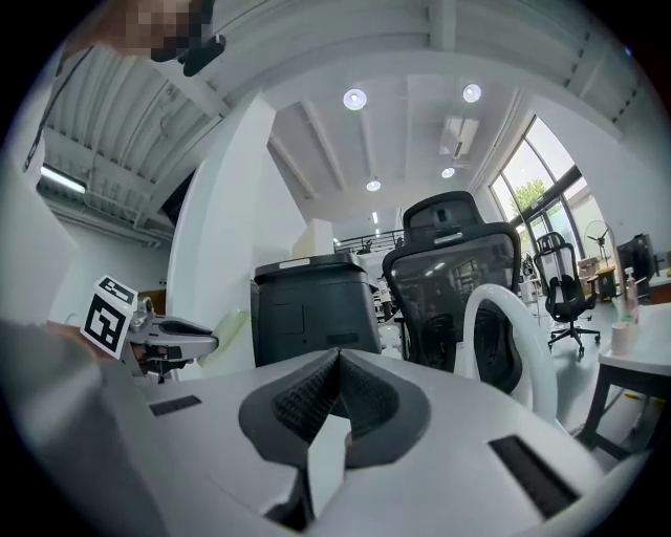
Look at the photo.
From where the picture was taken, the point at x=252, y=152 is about 69.2 cm away.
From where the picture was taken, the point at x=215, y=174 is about 49.9 cm away.
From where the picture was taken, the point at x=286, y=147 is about 452.4 cm away.
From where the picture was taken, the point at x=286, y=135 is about 416.2 cm away.
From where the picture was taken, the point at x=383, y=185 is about 589.4 cm away.
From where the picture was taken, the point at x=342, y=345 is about 57.4 cm away.
